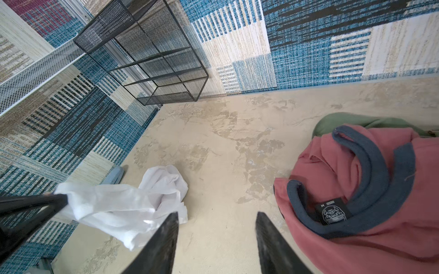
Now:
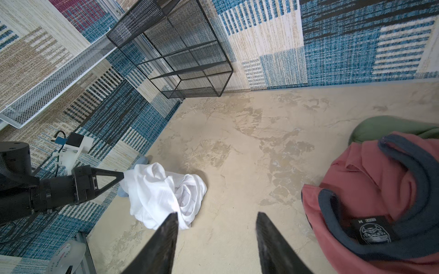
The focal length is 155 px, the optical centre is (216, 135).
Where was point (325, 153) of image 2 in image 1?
[294, 149]
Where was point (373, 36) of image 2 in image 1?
[326, 44]
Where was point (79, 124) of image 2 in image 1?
[41, 135]
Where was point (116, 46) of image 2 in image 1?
[85, 52]
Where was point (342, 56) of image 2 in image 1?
[303, 61]
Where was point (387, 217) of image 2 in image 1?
[342, 198]
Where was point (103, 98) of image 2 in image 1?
[71, 107]
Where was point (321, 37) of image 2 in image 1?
[284, 45]
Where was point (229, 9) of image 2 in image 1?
[201, 18]
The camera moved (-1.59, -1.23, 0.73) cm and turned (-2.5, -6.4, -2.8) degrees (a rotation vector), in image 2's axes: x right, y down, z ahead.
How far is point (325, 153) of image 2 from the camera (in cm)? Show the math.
Match in image 1: (294, 149)
Lens distortion: small
With the camera's turn undone = (294, 149) rotated by (2.5, 6.4, 2.8) degrees = (316, 147)
Disparity in x = 316 − 325 = -9 px, too small to triangulate
Depth ≈ 32.9 cm
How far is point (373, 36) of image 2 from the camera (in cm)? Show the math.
Match in image 1: (326, 44)
Lens distortion: small, but non-square pixels can throw off triangulation
Depth ≈ 32.8 cm
